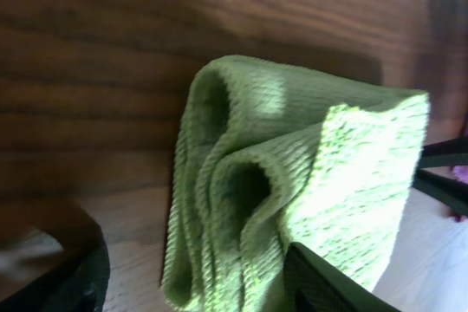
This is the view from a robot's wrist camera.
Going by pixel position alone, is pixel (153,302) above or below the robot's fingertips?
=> Below.
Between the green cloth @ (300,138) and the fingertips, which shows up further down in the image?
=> The fingertips.
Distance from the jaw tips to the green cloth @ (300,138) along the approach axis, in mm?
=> 14 mm.
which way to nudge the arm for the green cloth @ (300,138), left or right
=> Right.
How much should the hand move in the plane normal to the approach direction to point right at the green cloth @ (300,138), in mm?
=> Right: 36 mm, up: 37 mm.
